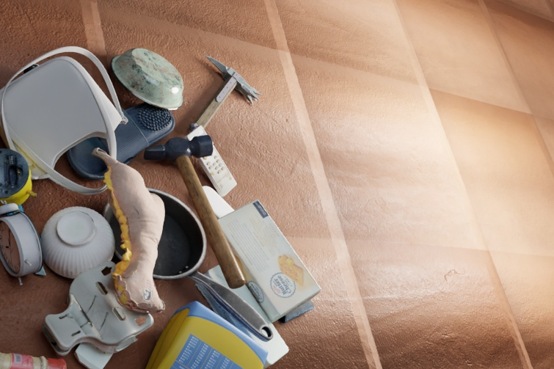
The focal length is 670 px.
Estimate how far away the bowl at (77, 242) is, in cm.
104.3
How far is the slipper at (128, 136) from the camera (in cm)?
120.1
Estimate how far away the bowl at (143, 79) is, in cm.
128.2
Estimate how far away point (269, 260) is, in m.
1.19
